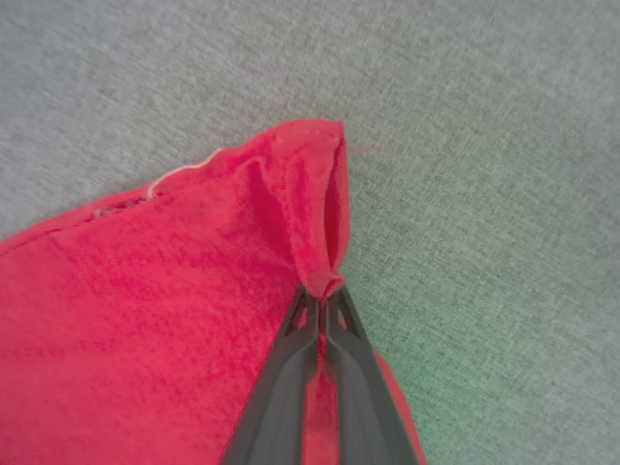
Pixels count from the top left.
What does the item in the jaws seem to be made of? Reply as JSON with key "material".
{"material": "fabric"}

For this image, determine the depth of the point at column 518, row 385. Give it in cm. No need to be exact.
12 centimeters

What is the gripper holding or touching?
The gripper is pinching a piece of pinkish-red cloth.

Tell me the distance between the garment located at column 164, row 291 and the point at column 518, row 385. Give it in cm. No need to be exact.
14 centimeters

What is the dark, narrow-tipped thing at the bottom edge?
It is the gripper, with its jaw tips close together.

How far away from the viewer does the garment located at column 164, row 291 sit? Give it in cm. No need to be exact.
11 centimeters

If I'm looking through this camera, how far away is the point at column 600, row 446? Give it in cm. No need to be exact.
12 centimeters

